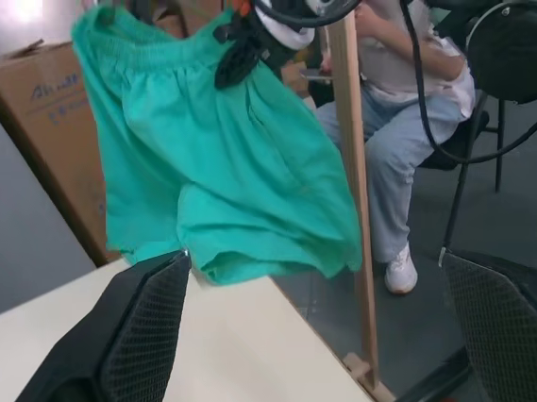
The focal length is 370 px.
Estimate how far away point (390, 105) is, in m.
1.263
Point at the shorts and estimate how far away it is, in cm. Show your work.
Pixel: (229, 178)
Edge pixels: (198, 31), (241, 281)
Span in the image = sqrt((241 - 198)**2 + (281 - 31)**2) = 254 px
Physical span ~ 25.1 cm
Depth = focal length * physical span / span in the image = 370 * 25.1 / 254 = 36.6 cm
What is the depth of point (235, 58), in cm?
34.5
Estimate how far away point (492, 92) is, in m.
0.266
